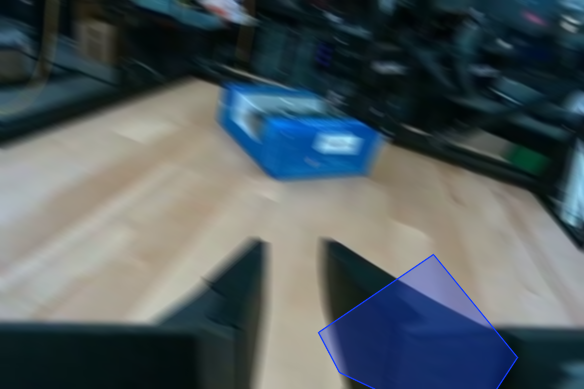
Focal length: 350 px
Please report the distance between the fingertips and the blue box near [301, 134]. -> 35.0 centimetres
